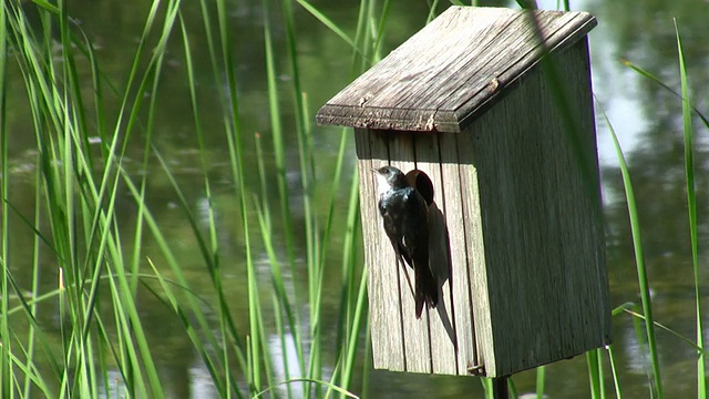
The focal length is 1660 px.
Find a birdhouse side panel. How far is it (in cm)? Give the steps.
Location: (542, 220)
Endpoints: (542, 362), (548, 60)
Span in the image = sqrt((548 - 542)^2 + (362 - 60)^2) = 302 px
Physical span: about 27.9 cm
Distance = focal length * physical span / span in the image = 1660 * 27.9 / 302 = 153.4 cm
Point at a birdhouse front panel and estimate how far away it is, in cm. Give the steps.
Location: (398, 282)
Endpoints: (404, 133), (429, 370)
Span in the image = sqrt((429 - 404)^2 + (370 - 133)^2) = 238 px
Physical span: about 22.1 cm
Distance = focal length * physical span / span in the image = 1660 * 22.1 / 238 = 154.1 cm
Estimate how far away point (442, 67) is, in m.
1.511
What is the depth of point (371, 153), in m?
1.557
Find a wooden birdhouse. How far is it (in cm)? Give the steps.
Location: (486, 193)
Endpoints: (476, 10), (496, 376)
Span in the image = sqrt((496 - 476)^2 + (376 - 10)^2) = 367 px
Physical span: about 33.5 cm
Distance = focal length * physical span / span in the image = 1660 * 33.5 / 367 = 151.5 cm
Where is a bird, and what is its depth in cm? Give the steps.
Location: (408, 231)
Endpoints: (388, 166), (430, 307)
Span in the image = sqrt((430 - 388)^2 + (307 - 166)^2) = 147 px
Physical span: about 13.2 cm
Distance = focal length * physical span / span in the image = 1660 * 13.2 / 147 = 149.1 cm
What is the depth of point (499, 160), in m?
1.493
